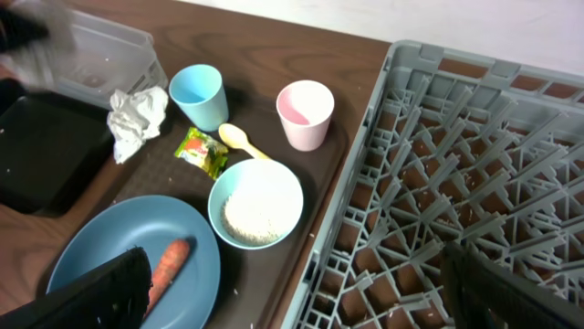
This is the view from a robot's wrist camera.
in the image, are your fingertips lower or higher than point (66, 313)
higher
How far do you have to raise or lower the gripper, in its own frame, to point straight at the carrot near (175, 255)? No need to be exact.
7 in down
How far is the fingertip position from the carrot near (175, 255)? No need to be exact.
around 13 in
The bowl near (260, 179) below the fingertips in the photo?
no
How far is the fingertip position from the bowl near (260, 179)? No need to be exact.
around 13 in
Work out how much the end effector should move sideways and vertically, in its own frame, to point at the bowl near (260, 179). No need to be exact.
2 in left / 5 in down
